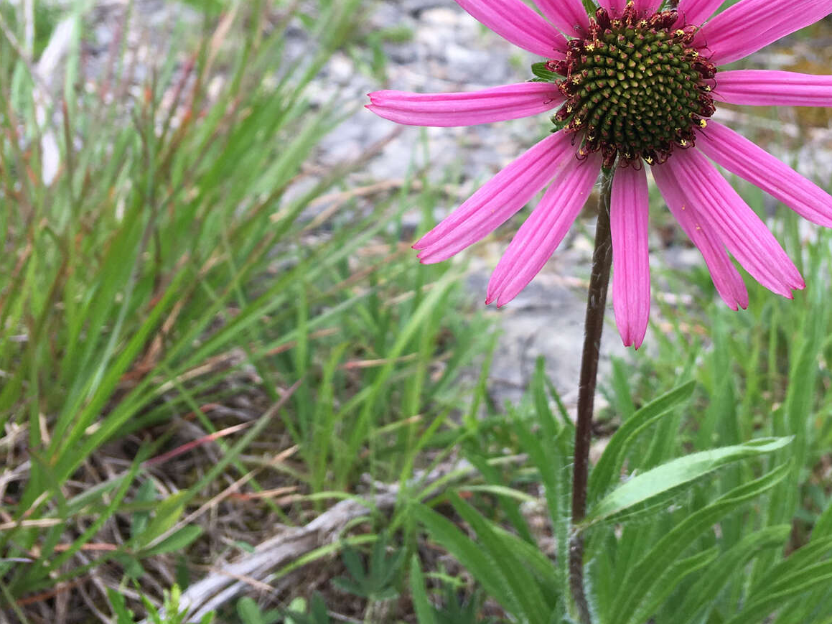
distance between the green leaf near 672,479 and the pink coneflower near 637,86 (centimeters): 6
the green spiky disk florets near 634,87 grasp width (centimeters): 2
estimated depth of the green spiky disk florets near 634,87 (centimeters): 18
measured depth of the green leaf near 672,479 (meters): 0.18
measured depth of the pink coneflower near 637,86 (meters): 0.18
